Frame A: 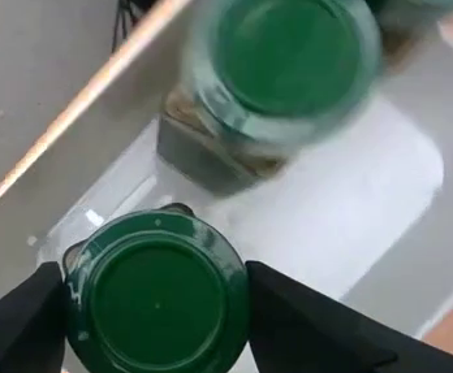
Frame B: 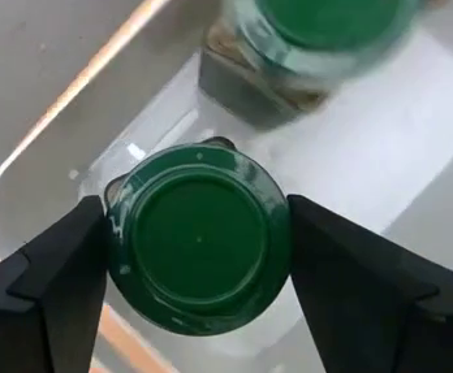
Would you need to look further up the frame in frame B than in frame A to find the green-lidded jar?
yes

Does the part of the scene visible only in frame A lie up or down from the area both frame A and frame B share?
up

